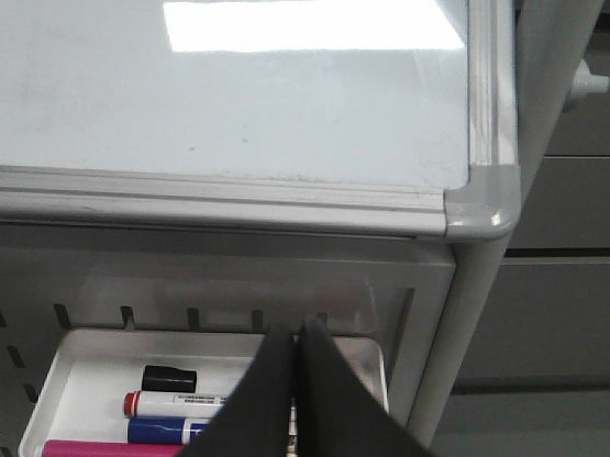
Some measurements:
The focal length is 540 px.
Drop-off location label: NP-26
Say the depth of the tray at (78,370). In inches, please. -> 13.0 inches.
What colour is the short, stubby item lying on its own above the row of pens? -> Black
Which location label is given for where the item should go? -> NP-26
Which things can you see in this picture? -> A white board with a rounded silver-grey frame, a white tray holding markers and a small black object, and a blurry dark shape in front.
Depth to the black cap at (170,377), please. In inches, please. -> 13.1 inches.
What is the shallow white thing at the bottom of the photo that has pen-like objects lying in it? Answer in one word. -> Tray
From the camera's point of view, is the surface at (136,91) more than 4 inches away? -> Yes.
